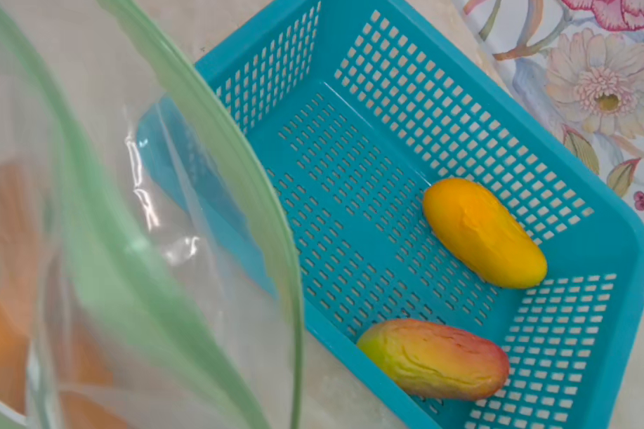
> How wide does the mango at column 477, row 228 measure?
~5.8 centimeters
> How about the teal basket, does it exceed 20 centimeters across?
yes
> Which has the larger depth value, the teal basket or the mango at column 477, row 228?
the teal basket
